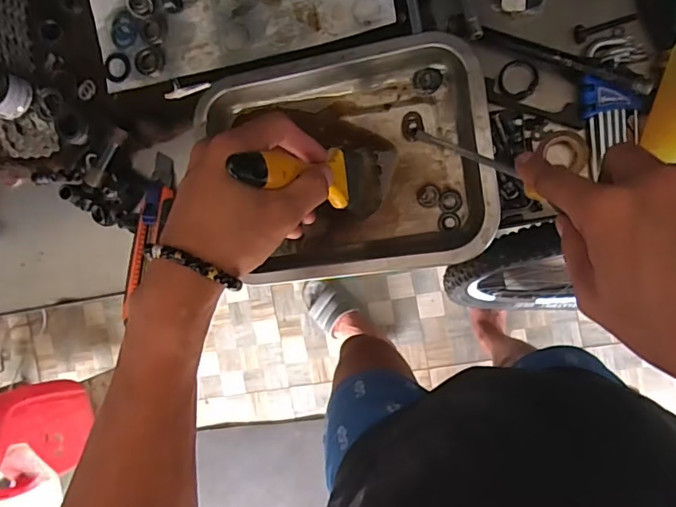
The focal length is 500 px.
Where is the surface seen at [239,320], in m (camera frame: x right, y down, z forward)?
(-0.283, 0.195, 1.506)

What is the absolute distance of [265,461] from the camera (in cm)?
152.0

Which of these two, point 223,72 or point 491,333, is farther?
point 491,333

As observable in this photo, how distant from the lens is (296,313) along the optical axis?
1449mm

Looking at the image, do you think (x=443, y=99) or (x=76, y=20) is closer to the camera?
(x=443, y=99)

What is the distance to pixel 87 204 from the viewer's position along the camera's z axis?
0.542 m

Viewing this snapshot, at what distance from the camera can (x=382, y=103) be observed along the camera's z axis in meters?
0.454

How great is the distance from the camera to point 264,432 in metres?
1.514

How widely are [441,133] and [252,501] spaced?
142.7cm

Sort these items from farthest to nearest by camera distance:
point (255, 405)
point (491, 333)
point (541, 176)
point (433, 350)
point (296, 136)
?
point (255, 405) → point (433, 350) → point (491, 333) → point (296, 136) → point (541, 176)

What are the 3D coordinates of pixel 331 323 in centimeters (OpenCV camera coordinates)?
(-1.2, 19.0, 137.6)

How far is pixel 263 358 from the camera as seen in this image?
1503 mm

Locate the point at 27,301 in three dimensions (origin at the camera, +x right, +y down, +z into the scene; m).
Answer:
(-0.338, 0.052, 0.584)

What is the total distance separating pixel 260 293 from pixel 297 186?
117.4 cm

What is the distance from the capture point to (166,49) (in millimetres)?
508

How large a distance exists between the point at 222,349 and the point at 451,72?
4.131ft

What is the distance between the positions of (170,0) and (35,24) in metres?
0.162

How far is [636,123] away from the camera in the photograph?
39.5 centimetres

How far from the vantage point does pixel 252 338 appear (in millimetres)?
1507

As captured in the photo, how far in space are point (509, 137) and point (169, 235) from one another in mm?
286

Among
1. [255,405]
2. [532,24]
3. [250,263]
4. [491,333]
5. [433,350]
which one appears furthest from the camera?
[255,405]

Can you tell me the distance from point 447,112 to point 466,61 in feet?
0.177

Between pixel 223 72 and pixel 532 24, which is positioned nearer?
pixel 532 24
